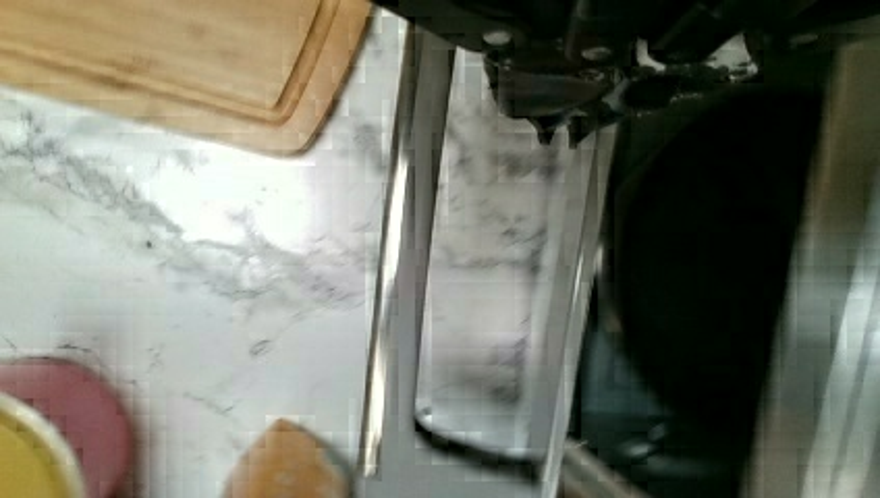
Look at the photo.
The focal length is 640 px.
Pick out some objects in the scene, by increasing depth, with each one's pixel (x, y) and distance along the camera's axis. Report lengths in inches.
- yellow bowl: [36, 459], 10.6 in
- pink bowl: [84, 407], 12.5 in
- wooden cutting board: [285, 461], 12.6 in
- wooden cutting board: [264, 75], 13.3 in

